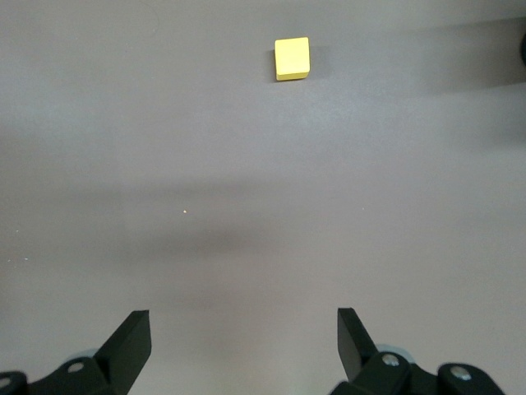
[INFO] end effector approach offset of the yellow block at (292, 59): 0.333 m.
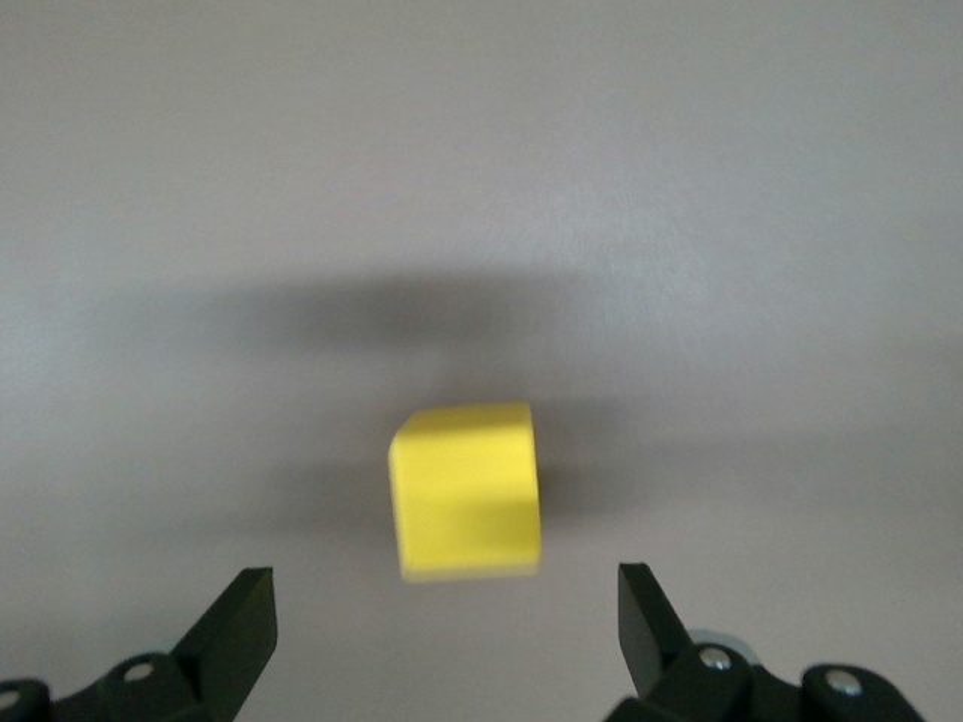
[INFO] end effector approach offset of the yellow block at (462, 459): 0.041 m.
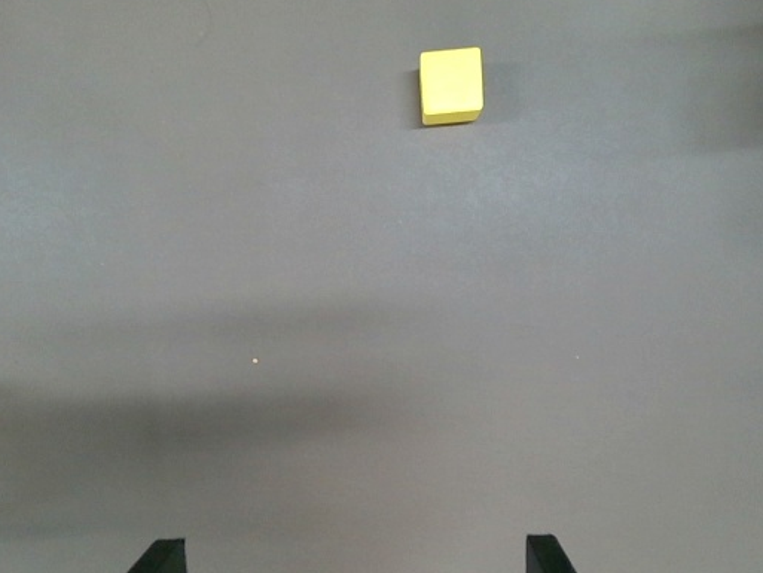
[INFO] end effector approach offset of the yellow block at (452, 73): 0.332 m.
